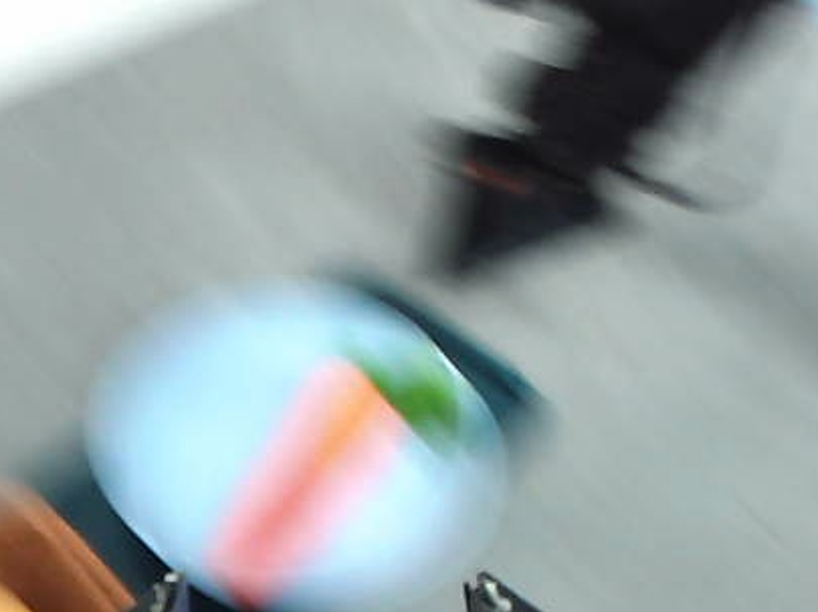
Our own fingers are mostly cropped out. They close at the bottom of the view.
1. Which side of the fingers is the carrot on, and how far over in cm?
1.3 centimetres to the left.
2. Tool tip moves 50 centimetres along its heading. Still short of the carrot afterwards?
No.
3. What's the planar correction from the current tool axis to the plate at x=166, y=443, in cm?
9.1 centimetres to the left / 11.9 centimetres down.
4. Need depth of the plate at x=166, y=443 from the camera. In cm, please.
About 51.1 centimetres.
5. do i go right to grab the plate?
No.
